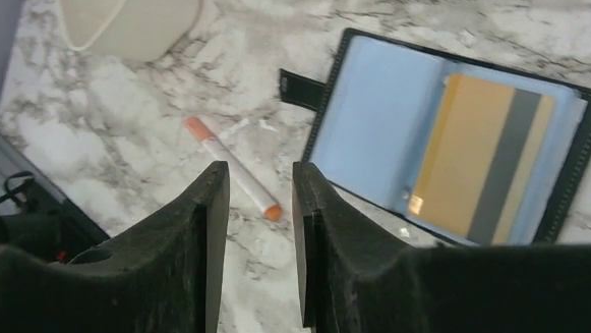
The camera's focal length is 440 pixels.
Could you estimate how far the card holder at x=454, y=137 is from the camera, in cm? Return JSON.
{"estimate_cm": 24.5}
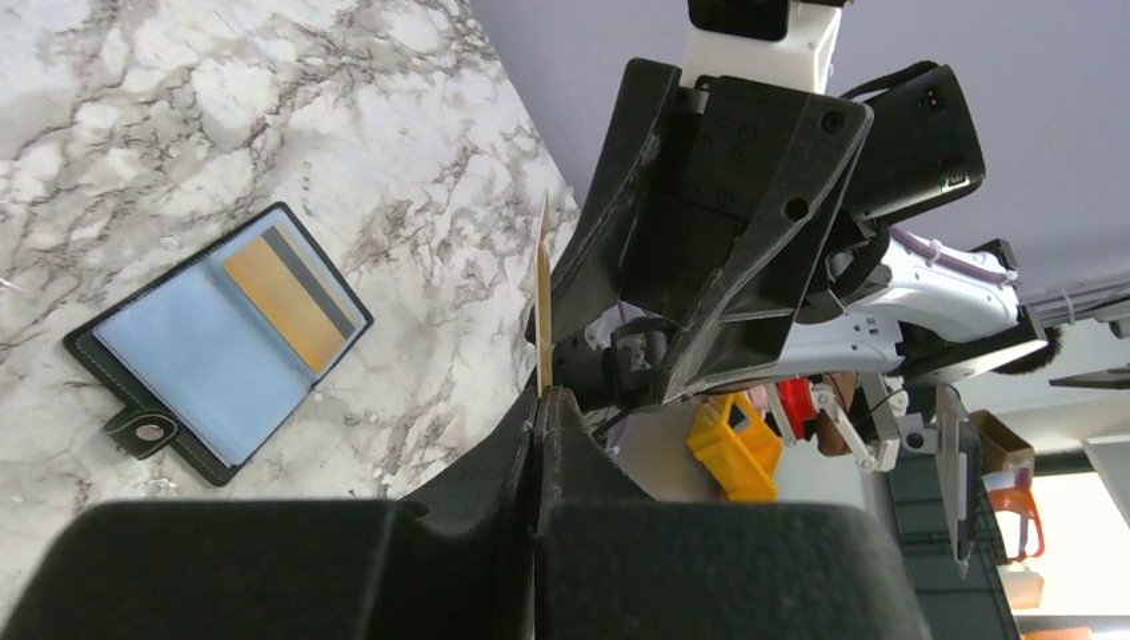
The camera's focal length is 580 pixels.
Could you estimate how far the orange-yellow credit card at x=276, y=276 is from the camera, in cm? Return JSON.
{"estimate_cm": 35.2}
